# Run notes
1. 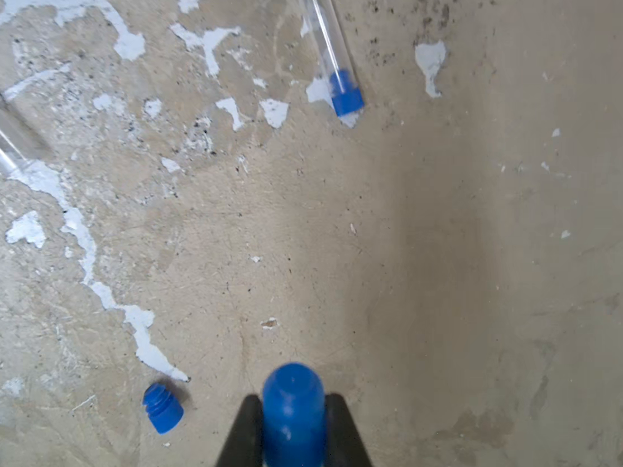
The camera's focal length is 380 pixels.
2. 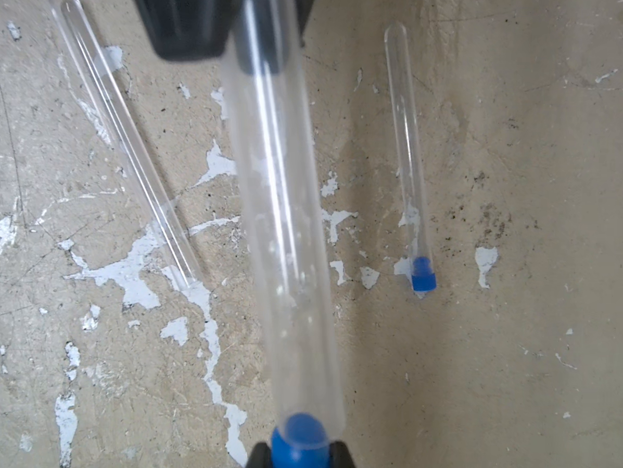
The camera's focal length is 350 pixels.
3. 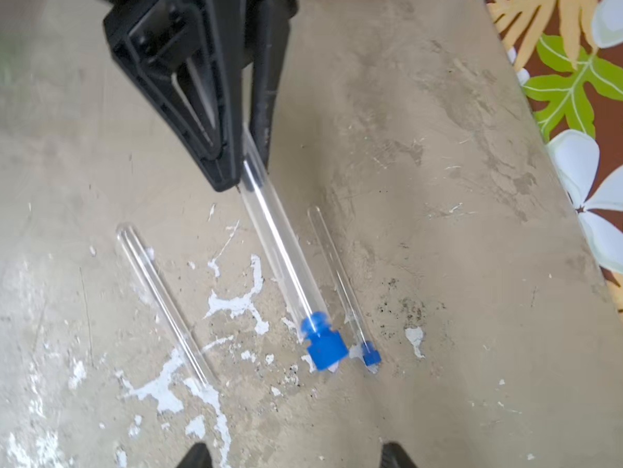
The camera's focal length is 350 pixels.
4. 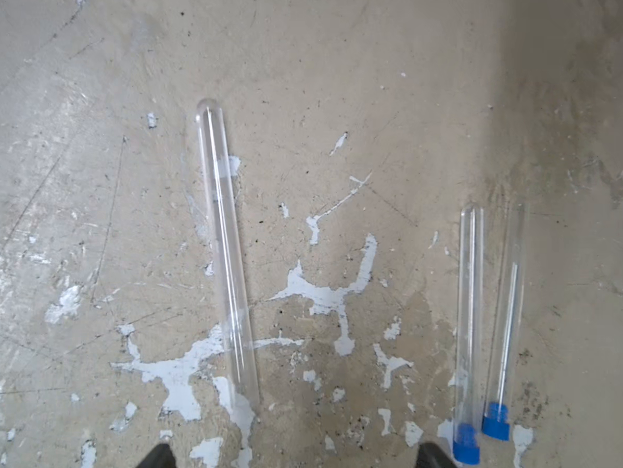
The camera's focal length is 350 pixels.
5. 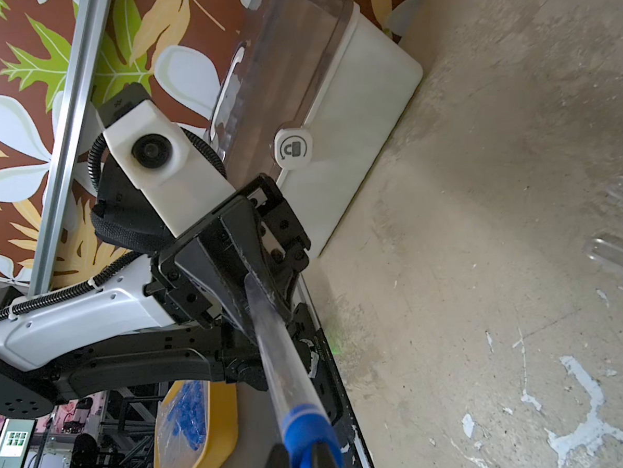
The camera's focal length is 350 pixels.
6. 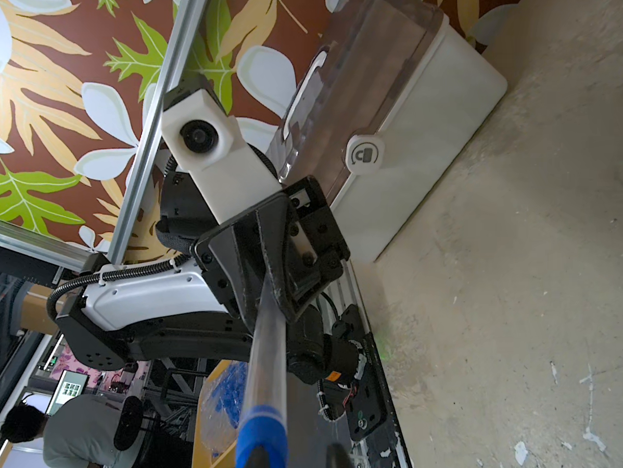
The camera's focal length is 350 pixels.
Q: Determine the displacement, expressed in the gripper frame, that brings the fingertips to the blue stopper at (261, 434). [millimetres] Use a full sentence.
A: The fingertips need to go 10 millimetres left, 8 millimetres up and 3 millimetres forward.
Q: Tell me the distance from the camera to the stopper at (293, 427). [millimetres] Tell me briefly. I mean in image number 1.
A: About 79 millimetres from the camera.
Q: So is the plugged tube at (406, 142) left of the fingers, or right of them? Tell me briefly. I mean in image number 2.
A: Going by the photo, right.
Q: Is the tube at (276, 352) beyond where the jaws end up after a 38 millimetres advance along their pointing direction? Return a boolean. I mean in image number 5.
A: True
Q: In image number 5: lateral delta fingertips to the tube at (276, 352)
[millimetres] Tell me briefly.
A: Probably 9 millimetres left.
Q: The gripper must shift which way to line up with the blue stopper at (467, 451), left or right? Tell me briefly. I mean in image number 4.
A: Hmm, right.
